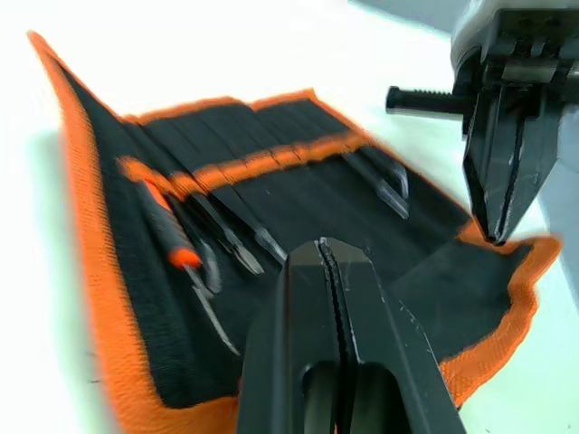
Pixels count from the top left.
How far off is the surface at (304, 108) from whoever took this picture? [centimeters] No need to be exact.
26
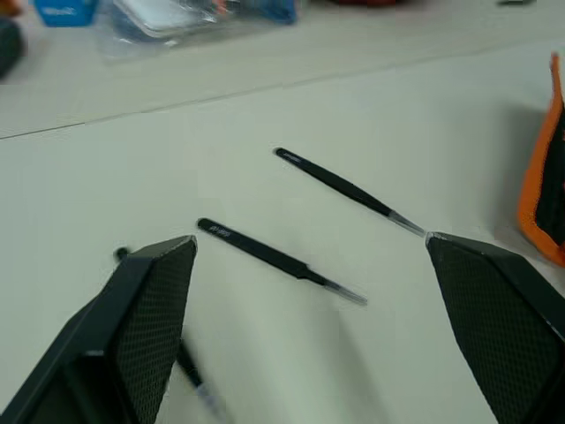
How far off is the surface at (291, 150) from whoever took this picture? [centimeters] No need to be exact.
26
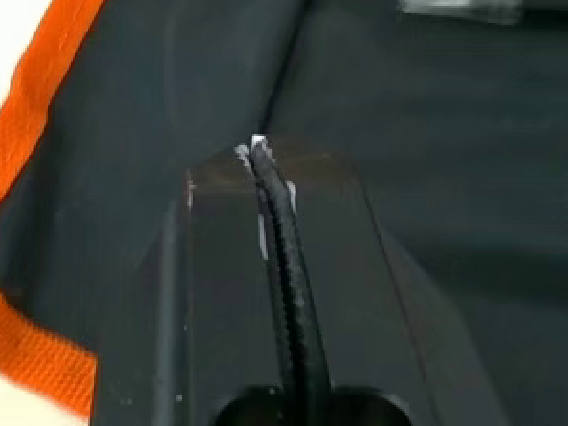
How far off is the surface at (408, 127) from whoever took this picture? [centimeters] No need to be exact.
16
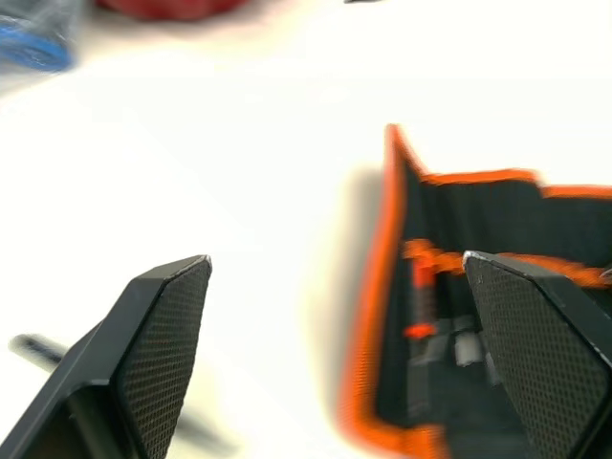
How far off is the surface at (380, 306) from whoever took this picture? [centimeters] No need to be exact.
19
